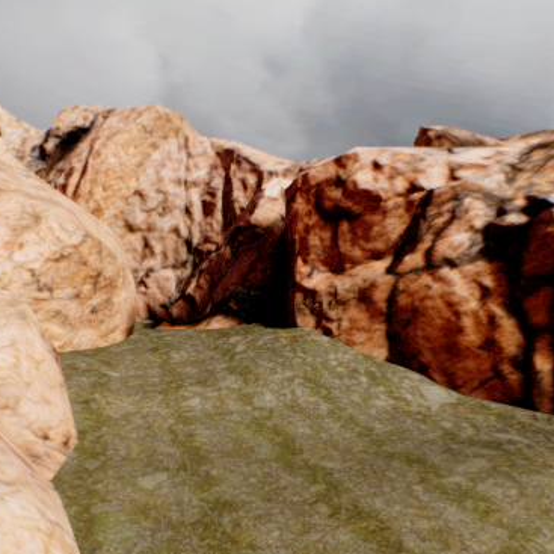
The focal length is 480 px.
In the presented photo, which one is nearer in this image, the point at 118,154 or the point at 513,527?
the point at 513,527

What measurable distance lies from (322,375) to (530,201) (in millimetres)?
12119

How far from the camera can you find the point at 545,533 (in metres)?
11.1

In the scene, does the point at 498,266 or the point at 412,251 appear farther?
the point at 412,251

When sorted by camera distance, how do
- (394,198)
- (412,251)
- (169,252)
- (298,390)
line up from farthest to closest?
(169,252), (394,198), (412,251), (298,390)

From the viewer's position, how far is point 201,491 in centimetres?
1229

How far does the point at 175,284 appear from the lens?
54.4 meters

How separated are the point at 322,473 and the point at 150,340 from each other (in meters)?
16.6

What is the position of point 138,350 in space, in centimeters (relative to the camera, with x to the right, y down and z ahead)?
(-737, 395, 2470)

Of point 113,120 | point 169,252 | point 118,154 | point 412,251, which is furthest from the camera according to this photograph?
point 113,120

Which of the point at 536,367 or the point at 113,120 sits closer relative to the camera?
the point at 536,367

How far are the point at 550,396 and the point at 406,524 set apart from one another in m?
12.4

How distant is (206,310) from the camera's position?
36583mm

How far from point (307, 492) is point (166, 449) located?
5041mm

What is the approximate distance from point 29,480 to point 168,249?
4870 cm

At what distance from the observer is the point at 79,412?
659 inches

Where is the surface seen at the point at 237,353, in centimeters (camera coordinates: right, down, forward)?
(-206, 402, 2435)

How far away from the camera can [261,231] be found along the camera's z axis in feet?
121

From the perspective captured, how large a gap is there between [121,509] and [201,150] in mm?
56252

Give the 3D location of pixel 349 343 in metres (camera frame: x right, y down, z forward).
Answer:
(3.64, 3.51, 24.82)

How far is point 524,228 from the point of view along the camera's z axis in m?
22.1

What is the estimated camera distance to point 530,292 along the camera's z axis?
850 inches

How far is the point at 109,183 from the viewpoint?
6233cm
